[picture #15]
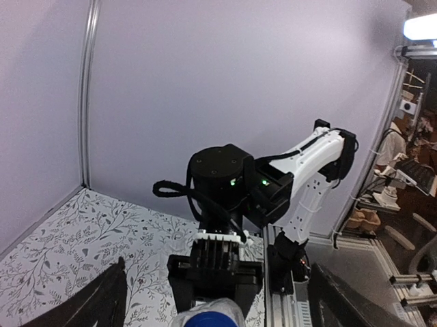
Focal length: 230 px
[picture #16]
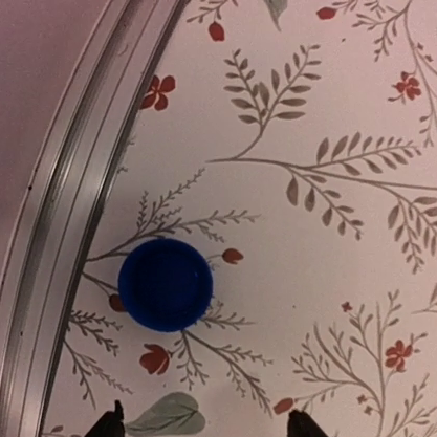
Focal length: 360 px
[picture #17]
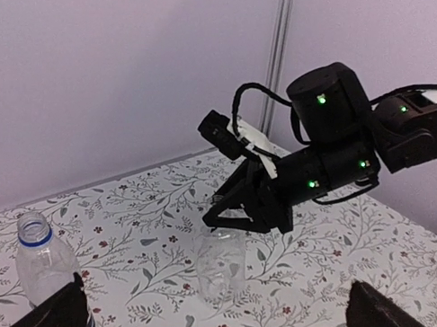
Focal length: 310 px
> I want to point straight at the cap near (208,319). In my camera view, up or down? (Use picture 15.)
Down
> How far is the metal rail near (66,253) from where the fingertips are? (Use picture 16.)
8.1 centimetres
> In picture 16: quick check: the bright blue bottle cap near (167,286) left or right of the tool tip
Left
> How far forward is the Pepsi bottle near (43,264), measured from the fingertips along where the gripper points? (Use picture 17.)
9.0 centimetres
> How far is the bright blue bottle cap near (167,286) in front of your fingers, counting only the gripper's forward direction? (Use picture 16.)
3.9 centimetres
